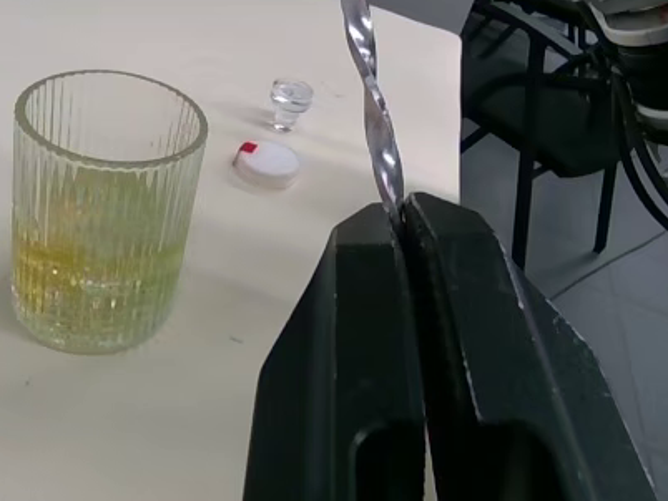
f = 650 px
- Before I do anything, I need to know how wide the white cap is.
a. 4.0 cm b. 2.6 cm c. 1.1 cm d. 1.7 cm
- a.
